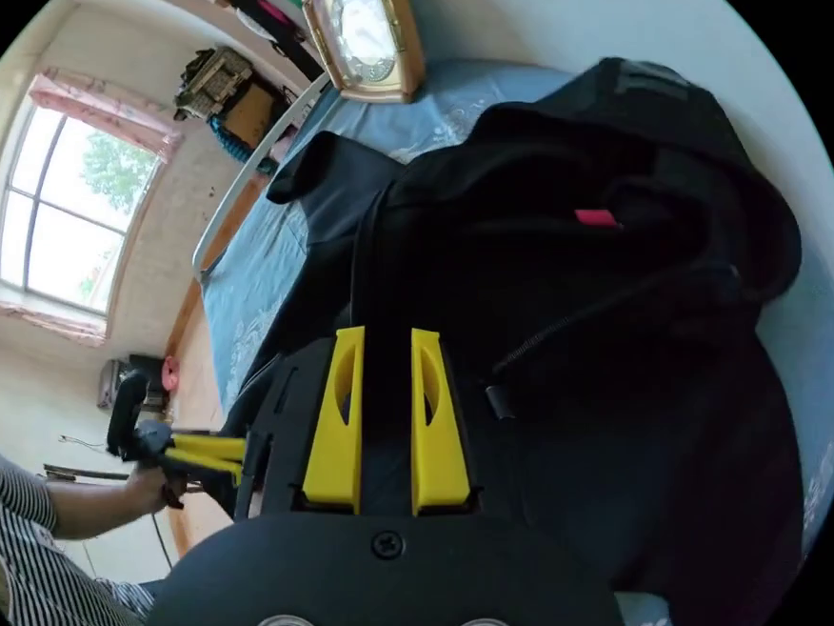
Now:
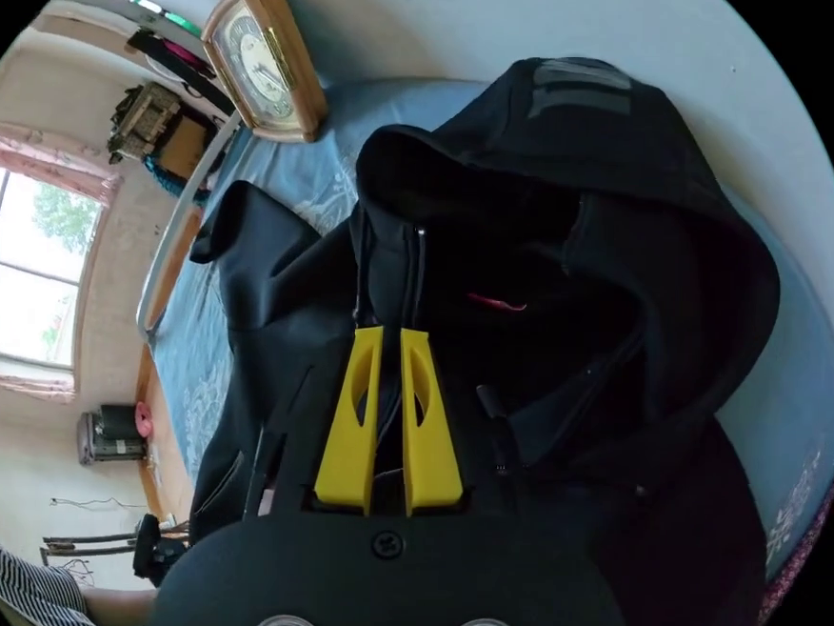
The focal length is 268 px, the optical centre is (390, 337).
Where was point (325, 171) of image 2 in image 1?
[423, 126]
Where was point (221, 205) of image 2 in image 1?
[306, 150]
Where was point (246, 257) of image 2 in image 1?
[332, 195]
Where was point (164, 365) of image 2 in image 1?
[215, 304]
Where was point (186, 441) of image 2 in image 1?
[228, 375]
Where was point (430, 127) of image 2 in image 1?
[530, 99]
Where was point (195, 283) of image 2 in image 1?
[265, 224]
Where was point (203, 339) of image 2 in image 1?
[269, 273]
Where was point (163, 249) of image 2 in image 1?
[232, 192]
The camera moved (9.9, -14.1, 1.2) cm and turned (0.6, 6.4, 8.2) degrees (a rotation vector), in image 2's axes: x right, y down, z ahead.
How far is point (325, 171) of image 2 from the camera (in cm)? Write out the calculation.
Match in image 1: (423, 126)
Lens distortion: too large to triangulate
Depth by eye ~ 55.0 cm
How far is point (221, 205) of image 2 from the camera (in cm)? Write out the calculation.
Match in image 1: (306, 150)
Lens distortion: too large to triangulate
Depth by eye ~ 70.8 cm
